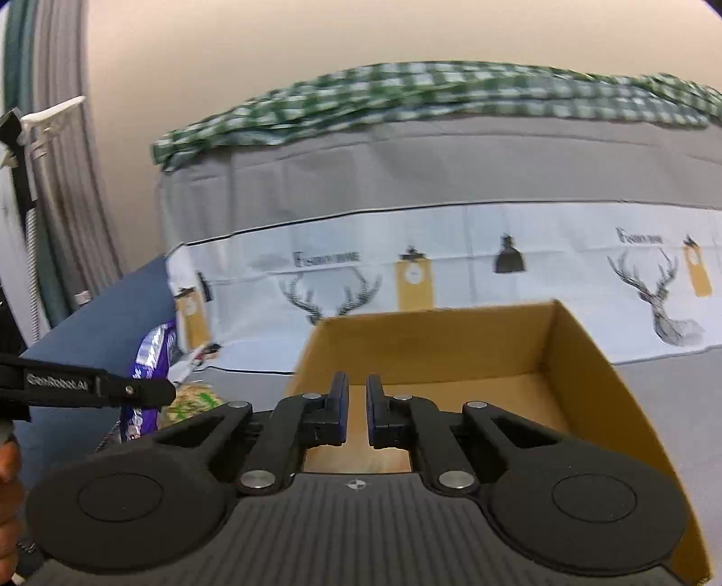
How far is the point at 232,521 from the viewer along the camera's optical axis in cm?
4.1

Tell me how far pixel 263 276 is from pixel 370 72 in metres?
0.507

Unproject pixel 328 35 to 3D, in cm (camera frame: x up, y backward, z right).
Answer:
(63.4, -61.2, -7.3)

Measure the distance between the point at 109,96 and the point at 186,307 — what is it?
81.6 cm

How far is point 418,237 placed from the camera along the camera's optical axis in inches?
22.09

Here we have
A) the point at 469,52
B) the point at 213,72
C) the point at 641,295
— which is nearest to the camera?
the point at 641,295

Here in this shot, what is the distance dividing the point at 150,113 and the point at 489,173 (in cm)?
90.2

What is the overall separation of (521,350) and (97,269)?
1089mm

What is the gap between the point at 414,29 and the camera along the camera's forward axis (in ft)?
1.916

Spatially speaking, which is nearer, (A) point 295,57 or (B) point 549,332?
(B) point 549,332

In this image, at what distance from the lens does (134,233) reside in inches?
34.54

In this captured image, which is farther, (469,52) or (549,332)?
(469,52)

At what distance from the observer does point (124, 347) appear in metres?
0.419

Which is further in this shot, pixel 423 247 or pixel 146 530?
pixel 423 247

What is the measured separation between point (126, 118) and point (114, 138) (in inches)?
3.00

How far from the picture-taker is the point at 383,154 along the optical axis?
550mm

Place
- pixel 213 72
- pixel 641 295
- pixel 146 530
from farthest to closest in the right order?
pixel 213 72
pixel 641 295
pixel 146 530

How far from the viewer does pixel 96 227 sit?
30.90 inches

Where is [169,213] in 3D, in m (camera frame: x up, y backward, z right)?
(0.176, -0.575, -0.375)

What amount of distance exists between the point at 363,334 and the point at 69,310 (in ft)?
2.793

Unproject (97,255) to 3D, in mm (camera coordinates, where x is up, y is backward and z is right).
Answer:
(144, -796, -799)

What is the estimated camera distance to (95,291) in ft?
2.570

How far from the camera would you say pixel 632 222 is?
1.548 ft
